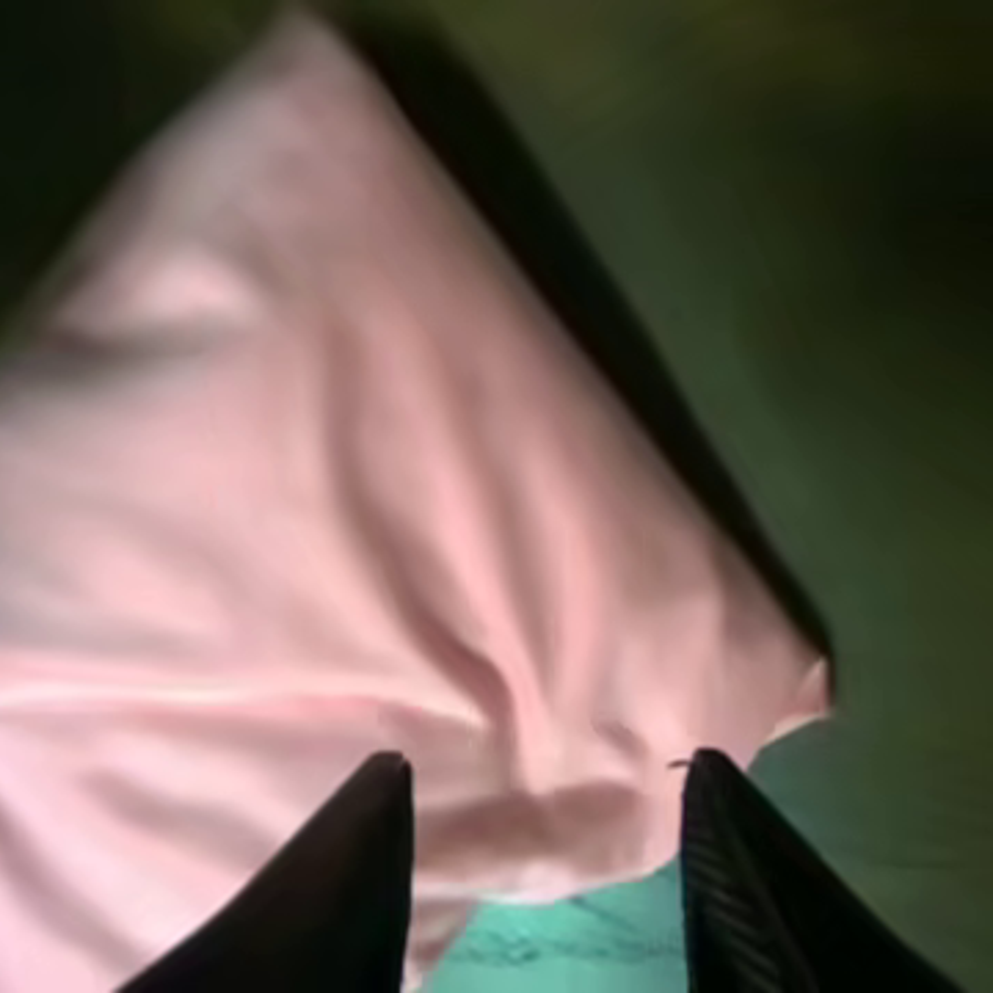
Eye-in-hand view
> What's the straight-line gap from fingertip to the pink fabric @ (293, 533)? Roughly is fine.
about 9 centimetres
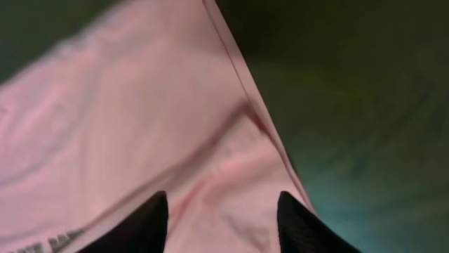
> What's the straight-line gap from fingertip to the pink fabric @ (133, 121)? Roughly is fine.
about 19 centimetres
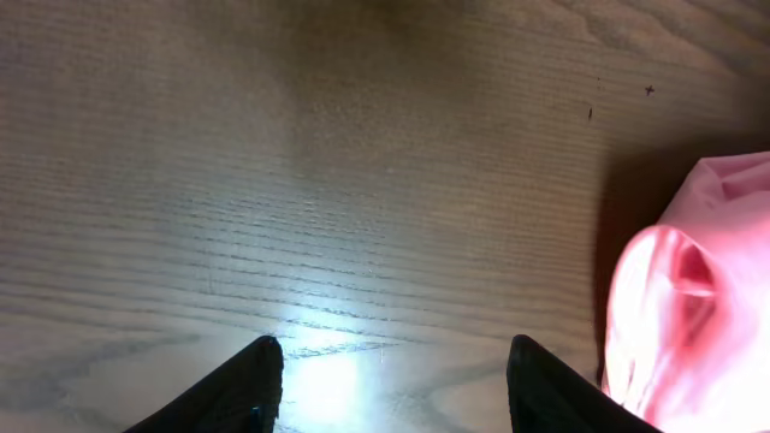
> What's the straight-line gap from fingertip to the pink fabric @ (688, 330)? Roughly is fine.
about 23 centimetres
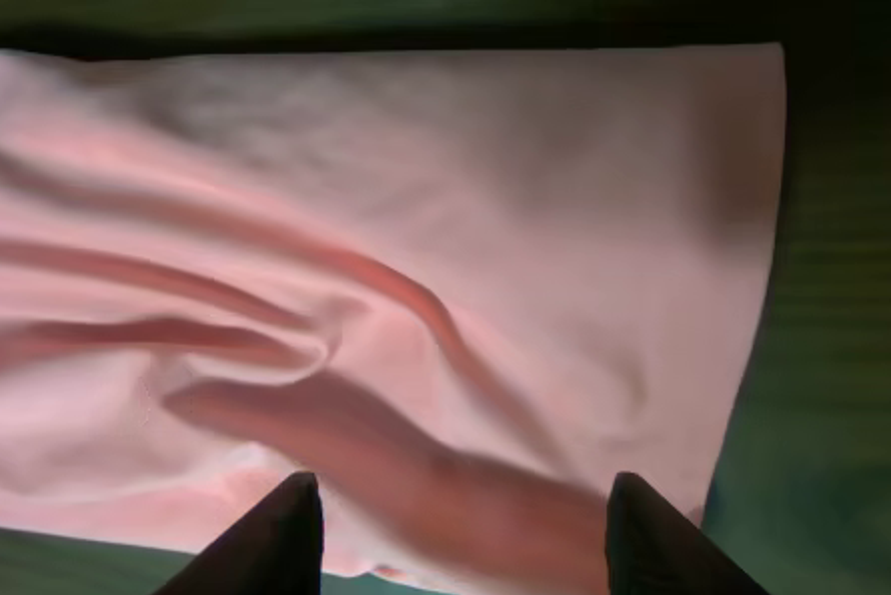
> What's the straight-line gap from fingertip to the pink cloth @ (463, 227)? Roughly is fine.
about 7 centimetres
